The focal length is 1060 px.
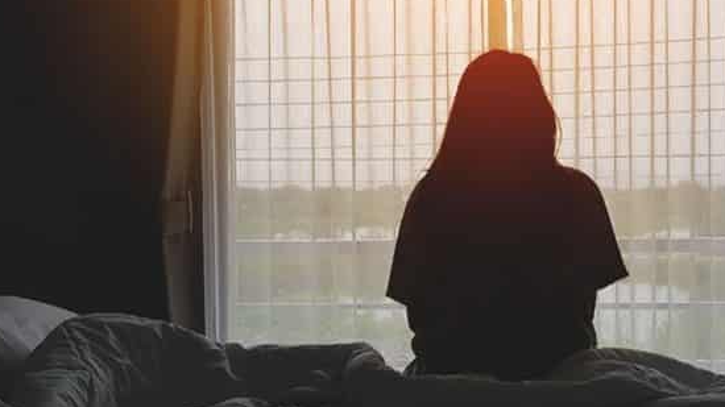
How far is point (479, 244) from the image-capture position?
6.54 feet

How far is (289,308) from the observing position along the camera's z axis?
3.36m

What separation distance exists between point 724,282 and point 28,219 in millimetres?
2141

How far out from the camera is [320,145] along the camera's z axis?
130 inches

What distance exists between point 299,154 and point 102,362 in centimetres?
173

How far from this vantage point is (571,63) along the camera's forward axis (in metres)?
3.16

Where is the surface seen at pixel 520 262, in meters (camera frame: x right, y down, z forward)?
(0.29, 0.11, 1.97)

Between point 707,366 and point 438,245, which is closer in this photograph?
point 438,245

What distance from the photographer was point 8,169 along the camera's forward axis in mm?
3398

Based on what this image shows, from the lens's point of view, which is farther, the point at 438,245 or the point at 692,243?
the point at 692,243

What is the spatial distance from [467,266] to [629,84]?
1373mm

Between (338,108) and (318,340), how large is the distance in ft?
2.36

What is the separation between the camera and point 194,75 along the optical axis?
10.9ft

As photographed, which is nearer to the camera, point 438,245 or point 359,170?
point 438,245

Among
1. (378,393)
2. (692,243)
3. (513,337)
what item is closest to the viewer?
(378,393)

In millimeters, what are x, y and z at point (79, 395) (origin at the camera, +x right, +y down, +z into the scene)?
(-391, 267, 1532)

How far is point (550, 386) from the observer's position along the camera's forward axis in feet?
4.97

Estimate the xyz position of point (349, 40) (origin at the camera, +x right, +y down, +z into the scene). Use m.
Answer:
(-0.04, -0.50, 3.28)

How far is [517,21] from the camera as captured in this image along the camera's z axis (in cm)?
319

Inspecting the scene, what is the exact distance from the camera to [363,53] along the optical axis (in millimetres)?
3268

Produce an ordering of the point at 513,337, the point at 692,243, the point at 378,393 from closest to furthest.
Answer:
the point at 378,393 → the point at 513,337 → the point at 692,243

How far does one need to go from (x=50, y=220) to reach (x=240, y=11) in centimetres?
87

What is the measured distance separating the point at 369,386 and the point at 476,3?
1916 mm
